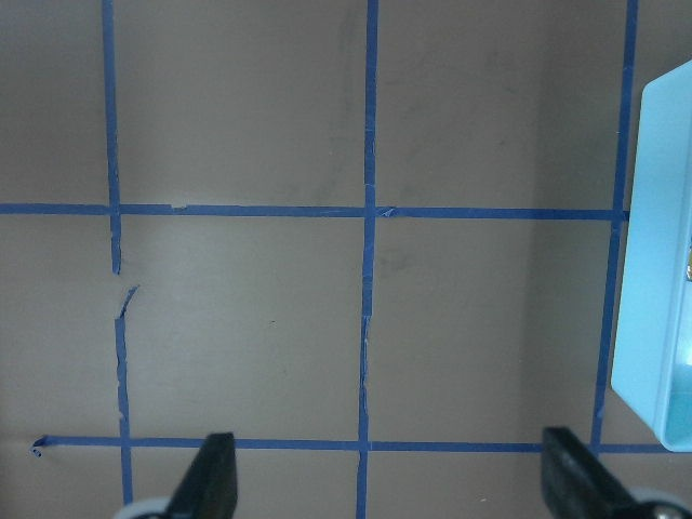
What is the depth value of the point at [290, 105]?
Answer: Estimated at 46.6 centimetres.
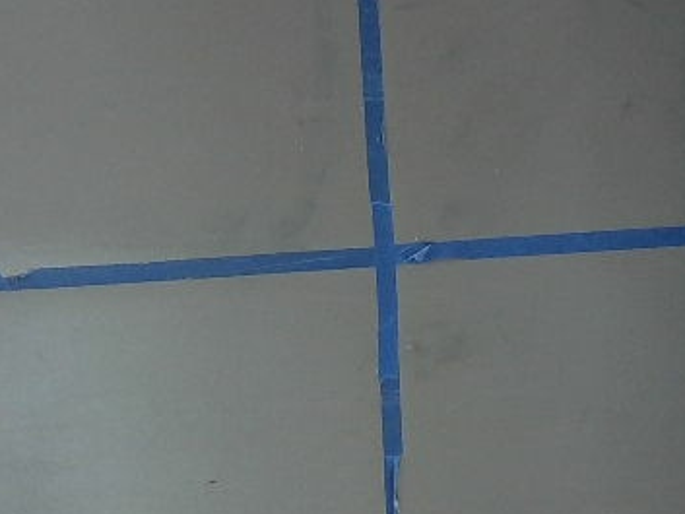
What is the depth value of the point at [78, 293]?
Answer: Estimated at 44.3 centimetres.
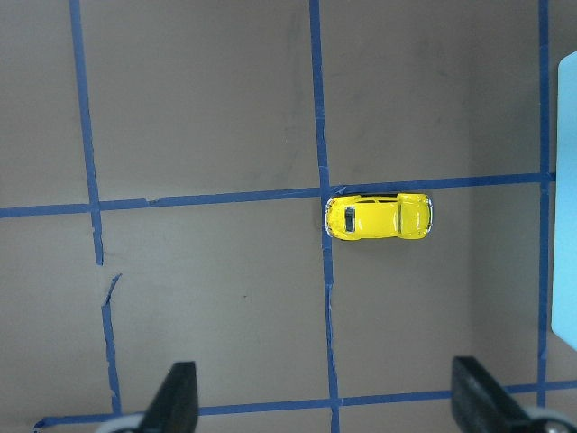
What is the depth value of the point at [283, 382]?
Answer: Estimated at 47.0 centimetres.
